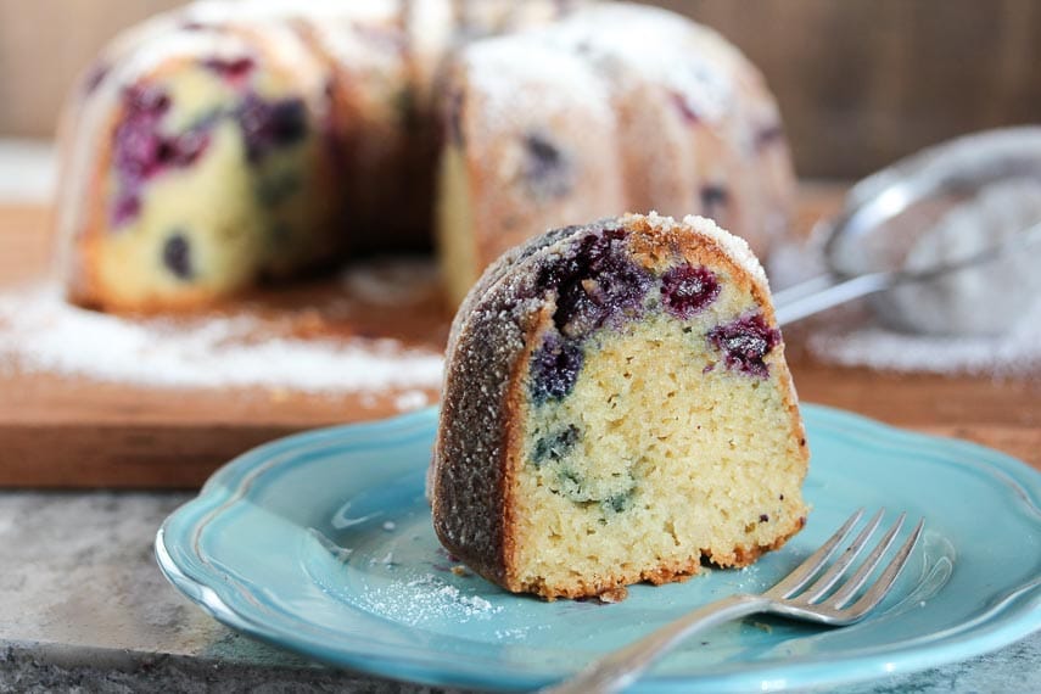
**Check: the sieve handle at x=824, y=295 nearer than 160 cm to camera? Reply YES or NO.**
YES

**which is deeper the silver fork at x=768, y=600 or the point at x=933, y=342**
the point at x=933, y=342

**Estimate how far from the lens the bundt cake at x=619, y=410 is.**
49.3 cm

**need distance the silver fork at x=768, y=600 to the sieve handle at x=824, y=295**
27.1 cm

